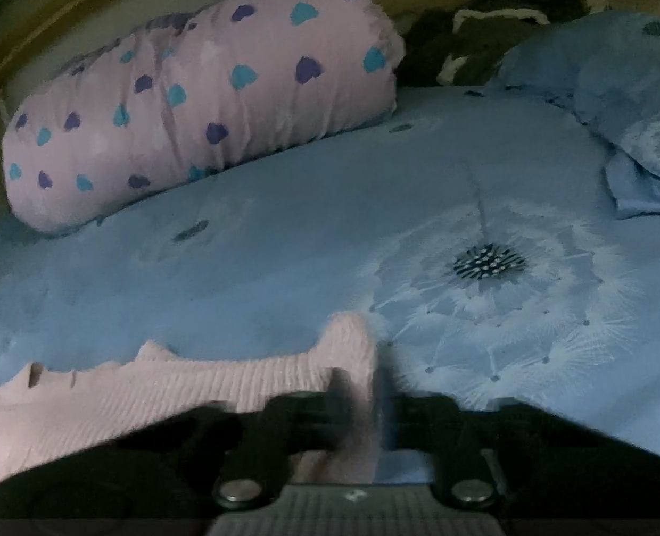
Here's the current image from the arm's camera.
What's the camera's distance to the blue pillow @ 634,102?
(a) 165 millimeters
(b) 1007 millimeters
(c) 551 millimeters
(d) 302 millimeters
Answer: d
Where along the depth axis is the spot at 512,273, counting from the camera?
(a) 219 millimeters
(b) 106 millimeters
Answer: a
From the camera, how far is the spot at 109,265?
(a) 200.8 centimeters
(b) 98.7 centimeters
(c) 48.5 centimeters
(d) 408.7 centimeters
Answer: c
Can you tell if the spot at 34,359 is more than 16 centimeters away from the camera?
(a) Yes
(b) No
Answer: a
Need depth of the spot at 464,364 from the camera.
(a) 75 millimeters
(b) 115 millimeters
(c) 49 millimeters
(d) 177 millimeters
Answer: d
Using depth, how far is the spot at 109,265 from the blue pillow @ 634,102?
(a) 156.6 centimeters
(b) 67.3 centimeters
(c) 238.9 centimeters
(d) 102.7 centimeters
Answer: b
